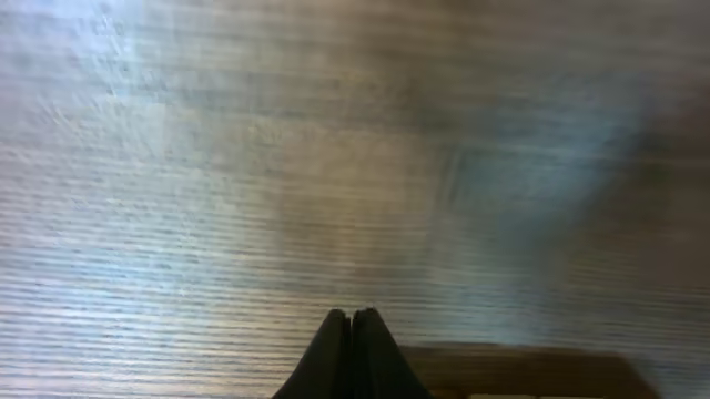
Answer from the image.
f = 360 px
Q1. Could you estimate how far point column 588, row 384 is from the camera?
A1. Depth: 13.9 centimetres.

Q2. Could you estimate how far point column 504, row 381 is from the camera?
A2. Depth: 13.5 centimetres.

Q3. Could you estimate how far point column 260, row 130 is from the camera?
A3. Depth: 9.4 centimetres.

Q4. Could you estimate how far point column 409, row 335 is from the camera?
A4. Depth: 12.2 centimetres.

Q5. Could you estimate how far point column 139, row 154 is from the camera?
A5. Depth: 9.3 centimetres.

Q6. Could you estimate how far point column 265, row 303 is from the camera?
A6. Depth: 11.3 centimetres.

